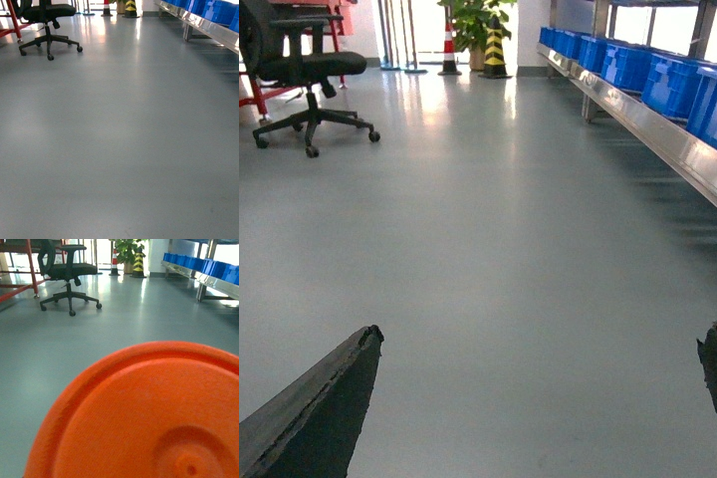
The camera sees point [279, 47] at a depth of 206 cm.
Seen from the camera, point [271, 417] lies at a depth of 7 cm.
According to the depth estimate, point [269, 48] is 200 cm from the camera.
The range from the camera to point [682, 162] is 102 cm.
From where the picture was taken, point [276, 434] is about 7 cm away.
